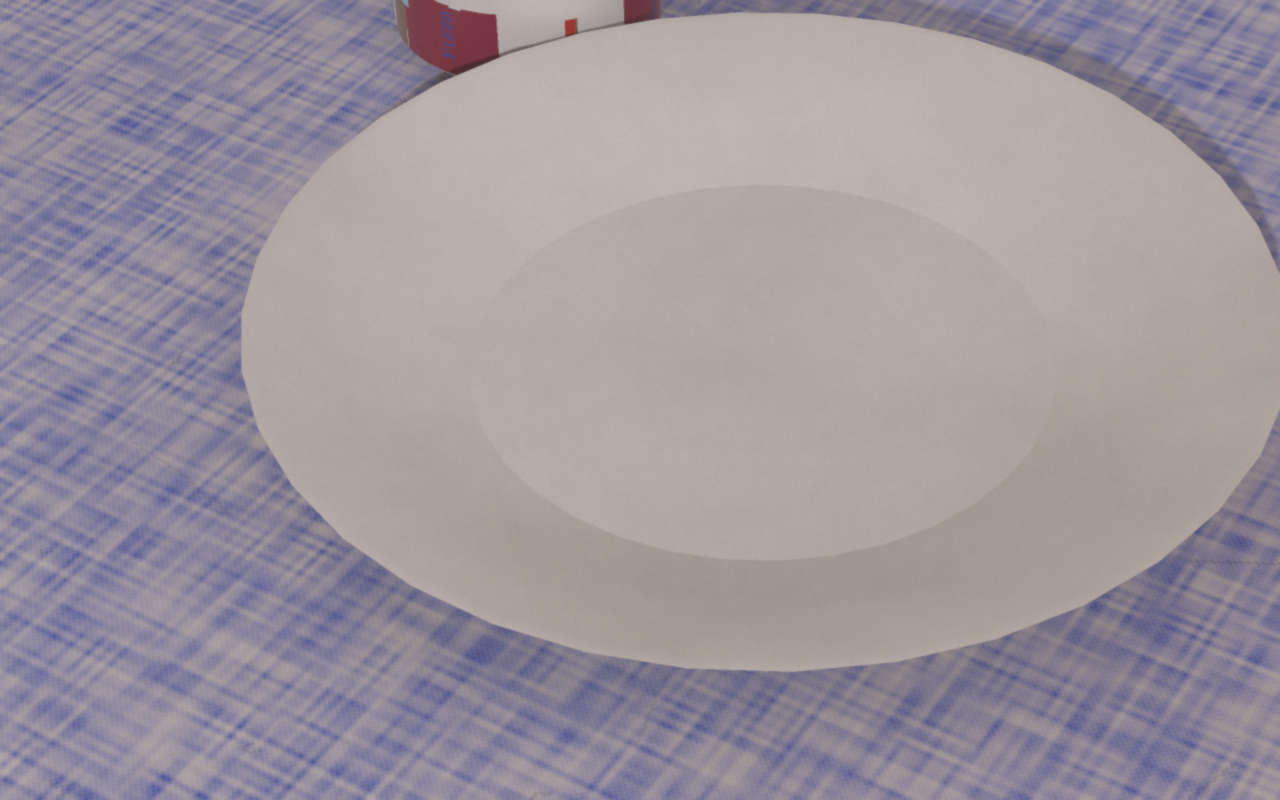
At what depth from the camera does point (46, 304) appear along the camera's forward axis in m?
0.65

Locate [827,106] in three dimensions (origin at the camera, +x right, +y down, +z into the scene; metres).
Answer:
(0.044, -0.070, 0.681)

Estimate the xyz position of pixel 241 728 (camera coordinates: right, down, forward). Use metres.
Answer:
(-0.076, 0.063, 0.549)

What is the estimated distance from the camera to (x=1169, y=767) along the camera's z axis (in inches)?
21.07

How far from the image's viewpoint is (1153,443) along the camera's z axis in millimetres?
584

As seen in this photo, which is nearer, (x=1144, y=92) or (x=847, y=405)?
(x=847, y=405)

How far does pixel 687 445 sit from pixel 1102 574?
0.10m

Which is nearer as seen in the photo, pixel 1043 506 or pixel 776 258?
pixel 1043 506

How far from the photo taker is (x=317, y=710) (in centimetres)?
55.2

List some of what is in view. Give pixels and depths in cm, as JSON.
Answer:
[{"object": "plate", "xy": [764, 341], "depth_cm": 62.7}]

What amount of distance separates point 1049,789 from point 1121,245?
153mm

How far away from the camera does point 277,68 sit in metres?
0.72

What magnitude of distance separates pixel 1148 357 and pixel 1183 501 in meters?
0.06

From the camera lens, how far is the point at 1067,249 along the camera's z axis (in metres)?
0.64

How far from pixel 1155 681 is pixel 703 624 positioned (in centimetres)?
8.8

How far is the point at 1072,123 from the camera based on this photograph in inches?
26.11

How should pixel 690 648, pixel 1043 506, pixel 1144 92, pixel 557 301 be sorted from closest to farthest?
pixel 690 648
pixel 1043 506
pixel 557 301
pixel 1144 92

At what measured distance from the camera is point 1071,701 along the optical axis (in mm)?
549
